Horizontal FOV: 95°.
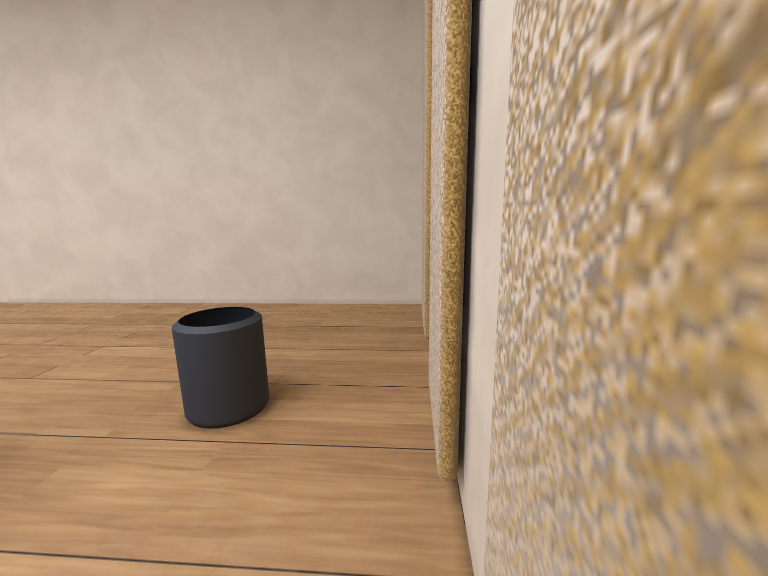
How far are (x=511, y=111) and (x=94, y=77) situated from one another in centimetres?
440.0

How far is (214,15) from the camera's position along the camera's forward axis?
3016 mm

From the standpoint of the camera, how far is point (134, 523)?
101.7 centimetres

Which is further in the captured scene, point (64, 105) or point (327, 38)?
point (64, 105)

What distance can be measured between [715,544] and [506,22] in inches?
27.16

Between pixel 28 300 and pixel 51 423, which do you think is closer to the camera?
pixel 51 423

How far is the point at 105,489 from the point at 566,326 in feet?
5.045

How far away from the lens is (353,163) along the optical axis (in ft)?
10.438

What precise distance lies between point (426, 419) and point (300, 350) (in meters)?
1.085

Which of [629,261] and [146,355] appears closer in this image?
[629,261]

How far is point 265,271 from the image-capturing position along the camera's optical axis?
11.358ft

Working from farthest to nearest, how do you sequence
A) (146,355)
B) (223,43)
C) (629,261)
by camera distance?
(223,43) > (146,355) > (629,261)

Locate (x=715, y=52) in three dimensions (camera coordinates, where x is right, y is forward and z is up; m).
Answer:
(0.083, 0.087, 0.059)

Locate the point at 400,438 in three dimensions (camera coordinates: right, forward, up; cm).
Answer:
(6.5, 138.0, -59.3)

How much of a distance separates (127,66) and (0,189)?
185.8 cm

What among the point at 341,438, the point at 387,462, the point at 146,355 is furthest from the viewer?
the point at 146,355

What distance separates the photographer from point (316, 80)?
3060 mm

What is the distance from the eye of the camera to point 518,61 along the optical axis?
249 millimetres

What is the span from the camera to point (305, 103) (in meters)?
3.107

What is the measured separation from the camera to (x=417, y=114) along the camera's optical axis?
305.4 centimetres

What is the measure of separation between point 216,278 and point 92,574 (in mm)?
2926

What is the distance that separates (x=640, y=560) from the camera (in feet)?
0.381

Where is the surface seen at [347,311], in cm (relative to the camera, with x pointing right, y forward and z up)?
(-33.2, 318.7, -21.4)
